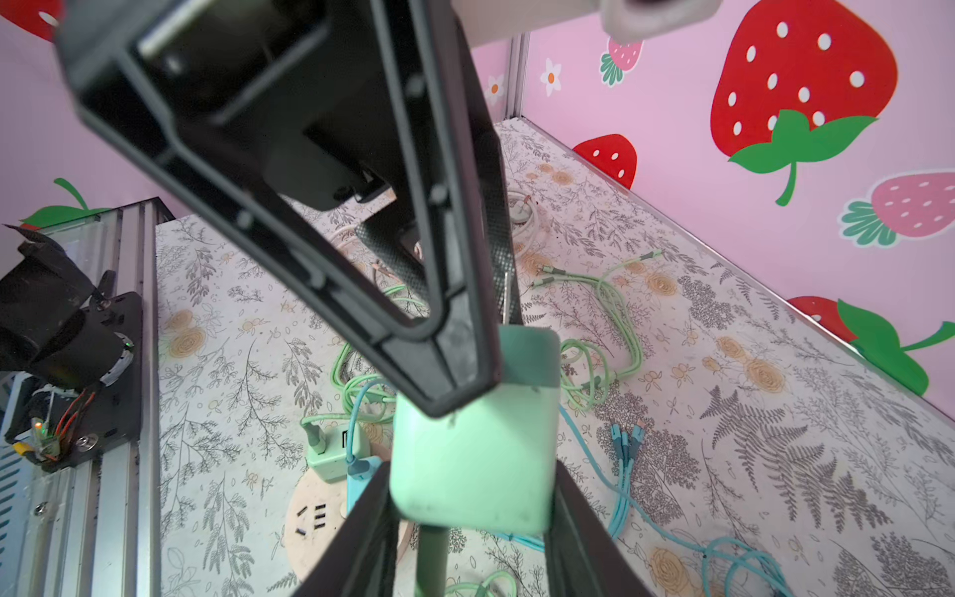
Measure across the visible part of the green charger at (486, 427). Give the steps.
Real span ≈ 3.9 cm
Endpoints: (394, 421), (556, 432)
Apparent span = √((556 − 394)² + (432 − 421)²) = 162 px
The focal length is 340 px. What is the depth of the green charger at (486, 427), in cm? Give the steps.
Depth = focal length × real span ÷ apparent span = 340 × 3.9 ÷ 162 = 8.2 cm
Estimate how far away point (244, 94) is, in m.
0.061
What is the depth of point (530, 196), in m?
0.530
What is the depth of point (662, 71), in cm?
50.8
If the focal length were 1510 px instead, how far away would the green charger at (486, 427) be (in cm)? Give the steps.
Depth = focal length × real span ÷ apparent span = 1510 × 3.9 ÷ 162 = 36.4 cm
